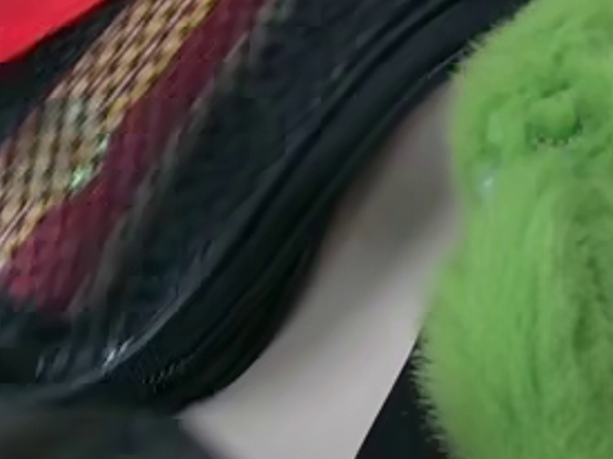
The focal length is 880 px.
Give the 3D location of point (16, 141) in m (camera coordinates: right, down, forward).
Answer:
(-0.057, -0.018, 0.186)

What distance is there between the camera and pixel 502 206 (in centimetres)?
6.2

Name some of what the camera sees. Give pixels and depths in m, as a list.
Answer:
- fuzzy green tag [585,317]: 0.057 m

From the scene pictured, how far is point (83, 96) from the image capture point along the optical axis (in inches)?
7.12

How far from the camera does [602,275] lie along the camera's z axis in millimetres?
58

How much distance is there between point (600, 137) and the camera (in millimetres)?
64

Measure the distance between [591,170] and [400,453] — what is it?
2.6 centimetres

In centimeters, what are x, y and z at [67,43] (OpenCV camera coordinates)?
(-4.7, -3.8, 18.6)

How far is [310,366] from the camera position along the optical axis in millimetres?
180

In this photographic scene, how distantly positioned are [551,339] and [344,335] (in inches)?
4.77

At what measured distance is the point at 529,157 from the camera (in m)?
0.064

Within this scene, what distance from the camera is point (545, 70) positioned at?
0.068 meters

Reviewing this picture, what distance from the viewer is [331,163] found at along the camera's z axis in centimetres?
15.6
